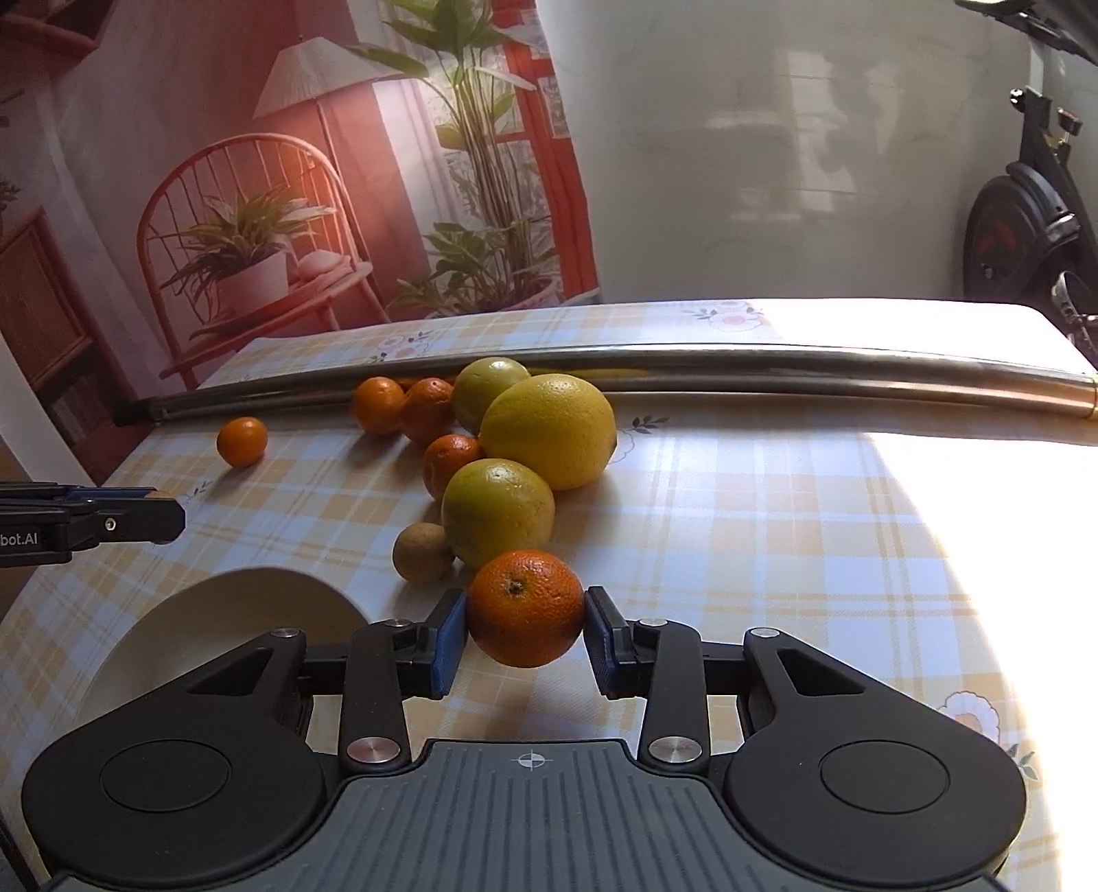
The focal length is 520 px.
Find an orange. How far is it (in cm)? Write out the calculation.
Position in the image: (523, 608)
Opposite edges: (525, 550), (525, 667)
Size in the image = 667 - 550 = 117 px
Real size: about 3.2 cm
Depth = focal length * real size / size in the image = 520 * 3.2 / 117 = 14.2 cm
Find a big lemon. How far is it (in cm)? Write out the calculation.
Position in the image: (550, 423)
Opposite edges: (498, 397), (611, 456)
Size in the image = sqrt((611 - 498)^2 + (456 - 397)^2) = 127 px
Real size: about 5.8 cm
Depth = focal length * real size / size in the image = 520 * 5.8 / 127 = 23.7 cm
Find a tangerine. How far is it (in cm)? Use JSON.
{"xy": [241, 438], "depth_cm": 33.5}
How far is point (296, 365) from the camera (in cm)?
47.8
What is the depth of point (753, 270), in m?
1.18
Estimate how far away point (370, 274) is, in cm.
92.0
